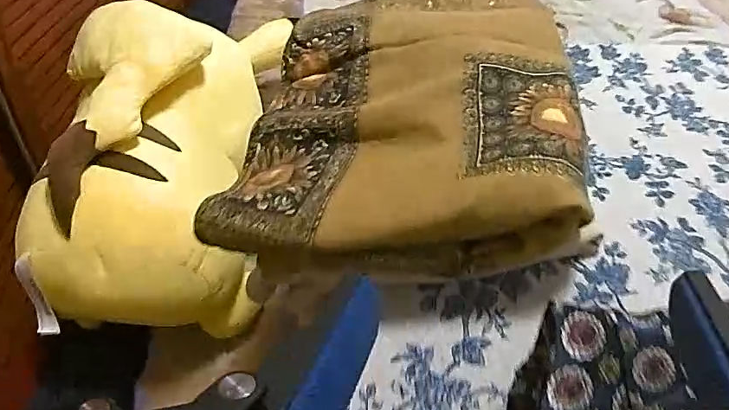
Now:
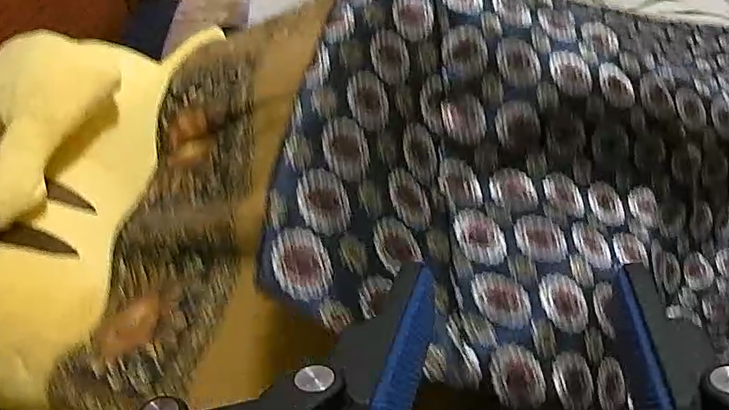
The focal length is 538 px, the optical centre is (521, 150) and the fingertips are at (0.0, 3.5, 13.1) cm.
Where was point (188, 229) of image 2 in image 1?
[320, 119]
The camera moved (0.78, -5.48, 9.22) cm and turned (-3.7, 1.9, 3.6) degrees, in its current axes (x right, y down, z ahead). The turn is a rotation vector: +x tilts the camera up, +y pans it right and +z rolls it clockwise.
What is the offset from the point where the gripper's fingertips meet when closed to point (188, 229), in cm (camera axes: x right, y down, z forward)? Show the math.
Same point in image 1: (320, 119)
Lens distortion: too large to triangulate
Depth by eye ~ 16.9 cm
Right of the camera ~ -12.3 cm
Down from the camera ~ 2.9 cm
Offset = (right, down, depth) - fingertips = (-12.3, 2.9, 16.9) - (0.0, 3.5, 13.1) = (-12.3, -0.6, 3.8) cm
Between the fingers? no
